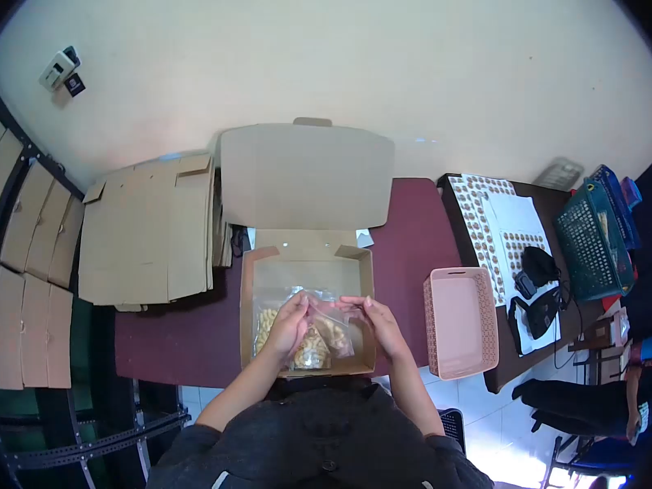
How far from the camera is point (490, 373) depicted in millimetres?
594

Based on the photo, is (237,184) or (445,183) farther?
(445,183)

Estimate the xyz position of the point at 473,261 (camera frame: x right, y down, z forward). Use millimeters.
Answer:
(506, 56, 749)

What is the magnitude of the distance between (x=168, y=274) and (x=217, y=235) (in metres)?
0.206

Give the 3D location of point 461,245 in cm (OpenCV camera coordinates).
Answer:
(49.9, 0.2, 82.4)

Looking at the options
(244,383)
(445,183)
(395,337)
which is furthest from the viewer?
(445,183)

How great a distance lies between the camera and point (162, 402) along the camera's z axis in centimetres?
98.3

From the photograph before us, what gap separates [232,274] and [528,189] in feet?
4.426

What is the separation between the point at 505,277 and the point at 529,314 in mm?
175

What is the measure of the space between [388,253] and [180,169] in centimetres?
66.3

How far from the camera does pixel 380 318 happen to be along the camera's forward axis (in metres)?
0.404

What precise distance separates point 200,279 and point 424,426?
0.553 m

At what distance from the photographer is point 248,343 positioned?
56.0 centimetres

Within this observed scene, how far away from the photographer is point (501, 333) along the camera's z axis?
0.599 m

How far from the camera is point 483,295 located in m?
0.686

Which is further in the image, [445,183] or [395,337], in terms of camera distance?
[445,183]

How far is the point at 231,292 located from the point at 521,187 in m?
1.304

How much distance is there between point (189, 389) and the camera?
1123 millimetres

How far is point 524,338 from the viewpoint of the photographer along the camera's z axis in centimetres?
60.7

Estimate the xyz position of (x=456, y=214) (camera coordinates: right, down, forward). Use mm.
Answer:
(486, -113, 841)

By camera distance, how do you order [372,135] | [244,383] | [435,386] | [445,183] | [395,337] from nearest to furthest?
[244,383] < [395,337] < [372,135] < [445,183] < [435,386]

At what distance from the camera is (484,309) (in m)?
0.672
